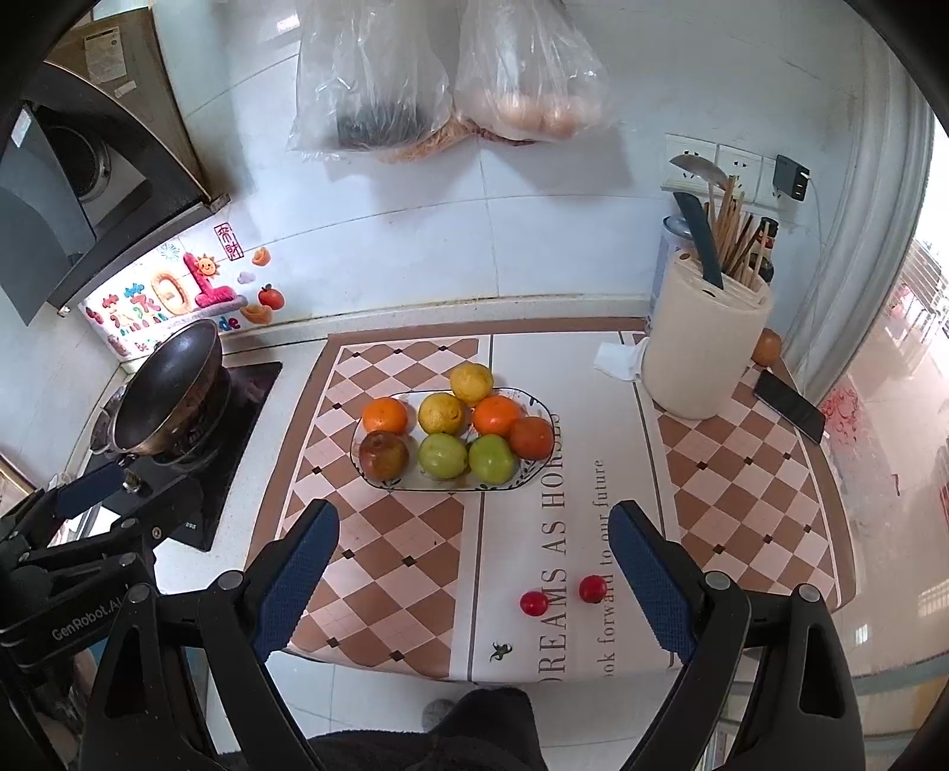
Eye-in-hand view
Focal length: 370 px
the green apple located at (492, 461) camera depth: 16.7 inches.
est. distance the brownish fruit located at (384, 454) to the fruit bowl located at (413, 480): 2.4 inches.
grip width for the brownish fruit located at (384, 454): 2.5 inches.
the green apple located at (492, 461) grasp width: 2.1 inches.
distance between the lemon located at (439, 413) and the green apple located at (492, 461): 3.8 inches.
